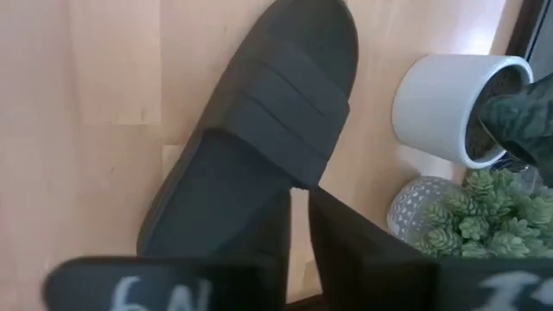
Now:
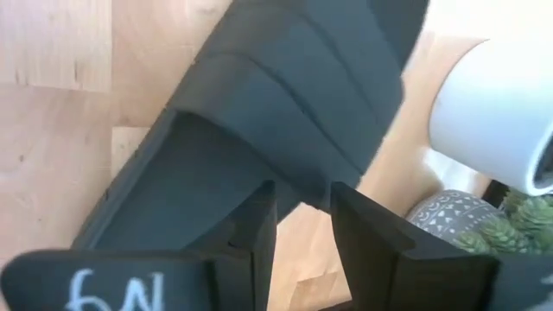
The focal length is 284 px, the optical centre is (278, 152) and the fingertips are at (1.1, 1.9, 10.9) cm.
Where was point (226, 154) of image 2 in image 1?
[237, 155]
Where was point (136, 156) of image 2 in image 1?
[180, 162]
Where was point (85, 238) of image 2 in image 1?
[146, 229]
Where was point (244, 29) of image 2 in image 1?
[239, 79]
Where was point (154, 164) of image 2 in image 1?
[190, 169]
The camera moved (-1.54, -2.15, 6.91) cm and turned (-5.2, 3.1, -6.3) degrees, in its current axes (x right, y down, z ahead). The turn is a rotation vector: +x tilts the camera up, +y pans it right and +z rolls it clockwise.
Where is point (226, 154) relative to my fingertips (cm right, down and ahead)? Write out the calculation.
In image 1: (237, 155)
Lens distortion: small
Corrected for the turn = (237, 155) rotated by (5.2, -3.1, 6.3) degrees = (222, 124)
Parallax in y = 124 - 154 = -30 px
Pixels from centre = 124 - 152 = -28 px
Depth = (focal length * move down - pixels from centre * move ahead) / parallax = (284 * (-2.15) - (-28) * 6.91) / (-30) = (-610.6 - (-193.48)) / (-30) = -417.12 / (-30) = 13.9 cm
Right of the camera = (x - centre x) * depth / focal length = (226 - 278) * 13.9 / 284 = -2.5 cm
Down from the camera = (y - centre y) * depth / focal length = (154 - 152) * 13.9 / 284 = 0.1 cm
Offset = (right, down, depth) - fingertips = (-2.5, 0.1, 13.9) - (1.1, 1.9, 10.9) = (-3.6, -1.8, 3.0) cm
Between the fingers? no
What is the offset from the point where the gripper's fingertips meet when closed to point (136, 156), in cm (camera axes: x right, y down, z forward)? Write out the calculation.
In image 1: (180, 162)
Lens distortion: small
Corrected for the turn = (180, 162) rotated by (5.2, -3.1, 6.3) degrees = (163, 124)
Parallax in y = 124 - 156 = -32 px
Pixels from centre = 124 - 152 = -28 px
Depth = (focal length * move down - pixels from centre * move ahead) / parallax = (284 * (-2.15) - (-28) * 6.91) / (-32) = (-610.6 - (-193.48)) / (-32) = -417.12 / (-32) = 13.0 cm
Right of the camera = (x - centre x) * depth / focal length = (136 - 278) * 13.0 / 284 = -6.5 cm
Down from the camera = (y - centre y) * depth / focal length = (156 - 152) * 13.0 / 284 = 0.2 cm
Offset = (right, down, depth) - fingertips = (-6.5, 0.2, 13.0) - (1.1, 1.9, 10.9) = (-7.6, -1.7, 2.1) cm
Between the fingers? no
